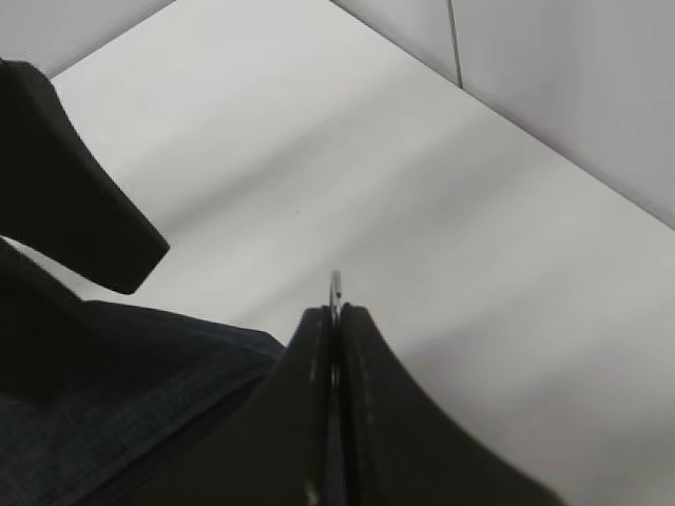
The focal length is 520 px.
**Question:** Point (327, 21) — depth, in centimetres? Answer in JSON.
**Answer:** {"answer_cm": 52.1}

**Question:** What is the distance between the camera and point (612, 166), in centimetres? Answer in JSON.
**Answer:** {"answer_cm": 31.3}

**Question:** Checking: how far is point (186, 211) from my camera right now, in centimetres? Answer in JSON.
**Answer:** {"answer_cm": 41.5}

**Question:** Work out how far point (591, 435) is from point (286, 388). I need it in centimetres. Answer in JSON.
**Answer:** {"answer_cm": 21.8}

**Question:** How far is it from point (186, 211) over to point (612, 166), in centimetres? Answer in JSON.
**Answer:** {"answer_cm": 30.5}

**Question:** What is the distance between the camera and point (285, 127), in centimetres? Answer in JSON.
**Answer:** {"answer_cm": 44.4}

